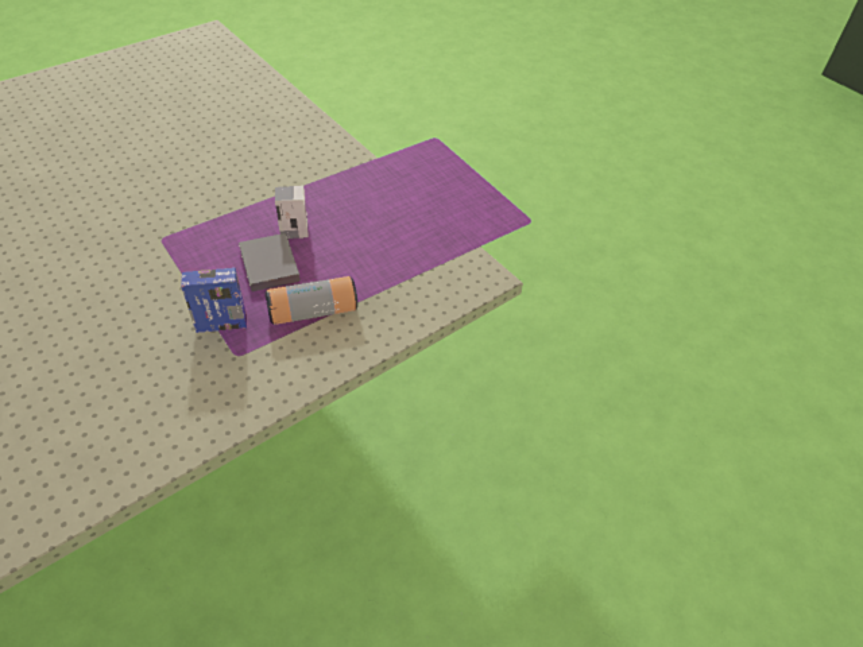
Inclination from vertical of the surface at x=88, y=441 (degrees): 90
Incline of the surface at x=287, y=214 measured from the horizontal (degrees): 90
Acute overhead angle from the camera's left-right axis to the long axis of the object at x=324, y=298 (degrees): 15
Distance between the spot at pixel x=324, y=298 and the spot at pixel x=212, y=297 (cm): 16.0
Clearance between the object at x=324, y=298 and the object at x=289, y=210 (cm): 14.4
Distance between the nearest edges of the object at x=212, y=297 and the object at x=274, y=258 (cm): 4.7
